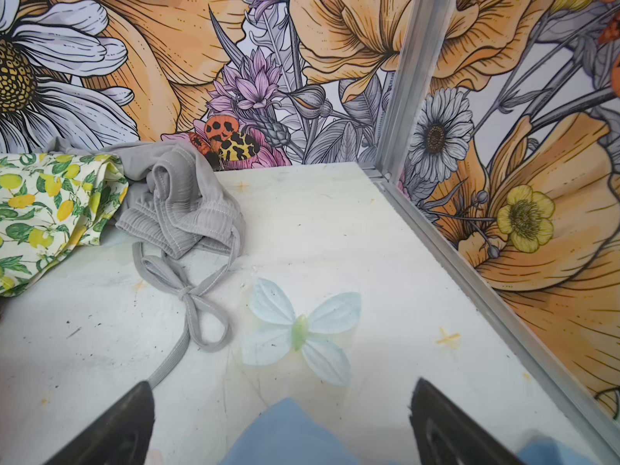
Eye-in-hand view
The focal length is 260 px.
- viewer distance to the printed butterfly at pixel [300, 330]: 21.9 centimeters
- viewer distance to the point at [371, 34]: 39.7 centimeters
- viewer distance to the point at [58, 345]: 18.4 centimeters
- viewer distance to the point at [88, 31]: 30.2 centimeters
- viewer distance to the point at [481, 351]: 22.3 centimeters
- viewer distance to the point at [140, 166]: 28.0 centimeters
